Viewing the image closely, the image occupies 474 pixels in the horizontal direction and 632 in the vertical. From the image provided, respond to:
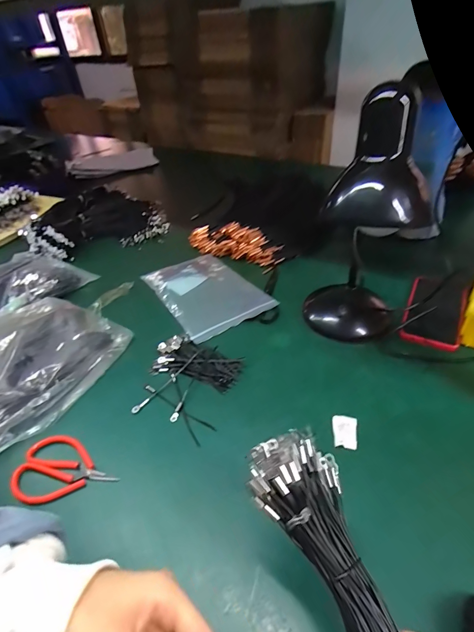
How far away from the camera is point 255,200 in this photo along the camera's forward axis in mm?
889

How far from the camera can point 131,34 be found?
2181 mm

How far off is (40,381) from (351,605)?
0.407m

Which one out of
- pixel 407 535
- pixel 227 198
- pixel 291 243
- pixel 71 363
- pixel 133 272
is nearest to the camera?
pixel 407 535

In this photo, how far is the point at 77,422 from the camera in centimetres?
43.5

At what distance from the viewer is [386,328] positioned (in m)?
0.518

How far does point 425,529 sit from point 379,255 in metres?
0.505

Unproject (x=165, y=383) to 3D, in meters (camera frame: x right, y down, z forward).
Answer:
(-0.097, 0.093, 0.473)

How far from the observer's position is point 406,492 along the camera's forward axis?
38.2 centimetres

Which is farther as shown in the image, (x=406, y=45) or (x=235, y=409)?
(x=406, y=45)

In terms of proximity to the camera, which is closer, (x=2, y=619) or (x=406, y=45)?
(x=2, y=619)

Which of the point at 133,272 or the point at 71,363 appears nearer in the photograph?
the point at 71,363

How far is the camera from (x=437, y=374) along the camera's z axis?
44.9 cm

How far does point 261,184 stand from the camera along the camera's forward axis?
2.967 feet

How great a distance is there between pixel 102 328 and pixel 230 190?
59.7 centimetres

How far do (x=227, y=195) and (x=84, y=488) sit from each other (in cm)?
79.0

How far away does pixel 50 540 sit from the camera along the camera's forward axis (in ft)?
0.808

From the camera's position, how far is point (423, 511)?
0.367 meters

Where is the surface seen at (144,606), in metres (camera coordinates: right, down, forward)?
(-0.054, 0.170, 0.202)

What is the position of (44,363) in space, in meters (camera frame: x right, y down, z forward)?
(-0.252, 0.062, 0.453)

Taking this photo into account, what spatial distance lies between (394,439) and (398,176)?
0.292 meters

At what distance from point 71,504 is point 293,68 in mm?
1832

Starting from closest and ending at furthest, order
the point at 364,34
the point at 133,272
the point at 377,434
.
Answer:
the point at 377,434, the point at 133,272, the point at 364,34
